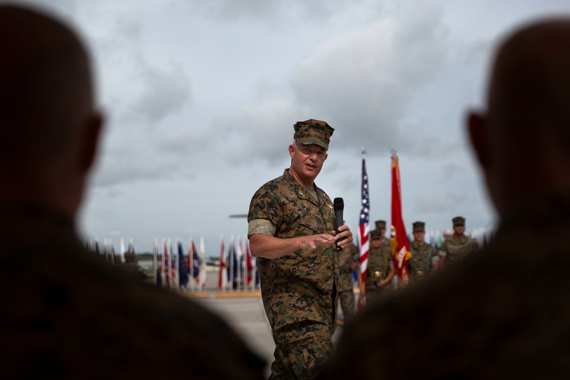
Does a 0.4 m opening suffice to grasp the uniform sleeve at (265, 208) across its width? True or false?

true

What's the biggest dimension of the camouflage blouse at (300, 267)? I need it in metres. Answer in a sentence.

The object referred to as the camouflage blouse at (300, 267) is roughly 0.73 m long.

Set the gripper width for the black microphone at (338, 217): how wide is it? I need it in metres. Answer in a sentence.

The physical width of the black microphone at (338, 217) comes out to 0.05 m.

